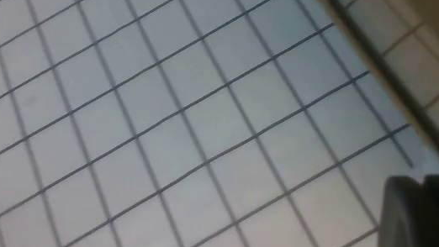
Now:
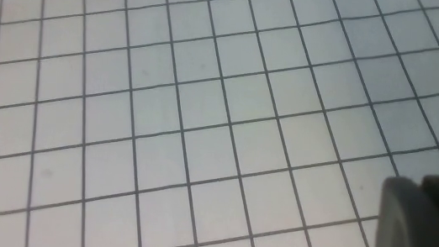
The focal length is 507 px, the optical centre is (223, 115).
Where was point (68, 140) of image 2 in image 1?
[37, 68]
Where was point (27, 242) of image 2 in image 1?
[36, 163]
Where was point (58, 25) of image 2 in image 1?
out of view
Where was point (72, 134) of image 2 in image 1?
[38, 61]
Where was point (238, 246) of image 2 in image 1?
[218, 96]
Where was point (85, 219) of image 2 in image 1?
[78, 126]
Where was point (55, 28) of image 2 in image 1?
out of view
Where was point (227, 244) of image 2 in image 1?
[208, 97]
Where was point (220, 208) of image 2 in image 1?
[192, 71]
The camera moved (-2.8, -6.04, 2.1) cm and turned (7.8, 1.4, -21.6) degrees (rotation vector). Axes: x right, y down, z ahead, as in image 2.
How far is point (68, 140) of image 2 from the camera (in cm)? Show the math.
Match in image 1: (37, 68)
Lens distortion: small
Corrected for the turn = (37, 68) rotated by (-7.8, -1.4, 21.6) degrees = (43, 68)
Shift in y = 68 − 140 = -72 px
Pixels from centre = 68 − 115 = -47 px
Depth = (focal length × move down − pixels from centre × move ahead) ÷ shift = (507 × (-6.04) − (-47) × 2.1) ÷ (-72) = (-3062.28 − (-98.7)) ÷ (-72) = -2963.58 ÷ (-72) = 41.2 cm
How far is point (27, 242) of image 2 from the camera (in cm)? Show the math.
Match in image 1: (36, 163)
Lens distortion: small
Corrected for the turn = (36, 163) rotated by (-7.8, -1.4, 21.6) degrees = (2, 156)
Shift in y = 156 − 242 = -86 px
Pixels from centre = 156 − 115 = 41 px
Depth = (focal length × move down − pixels from centre × move ahead) ÷ shift = (507 × (-6.04) − 41 × 2.1) ÷ (-86) = (-3062.28 − 86.1) ÷ (-86) = -3148.38 ÷ (-86) = 36.6 cm
